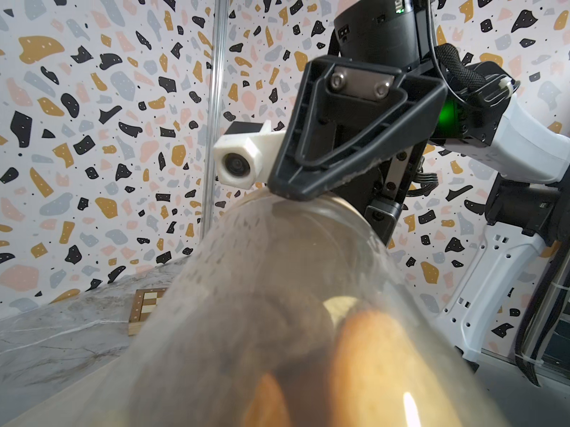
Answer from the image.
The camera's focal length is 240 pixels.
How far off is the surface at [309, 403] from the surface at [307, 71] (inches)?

4.8 in.

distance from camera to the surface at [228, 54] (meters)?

0.831 m.

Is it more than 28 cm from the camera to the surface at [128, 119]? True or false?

True.

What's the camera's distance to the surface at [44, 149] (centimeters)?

51.0 cm.

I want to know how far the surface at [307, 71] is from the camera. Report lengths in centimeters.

11.8 cm.

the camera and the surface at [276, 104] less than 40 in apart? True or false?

True.

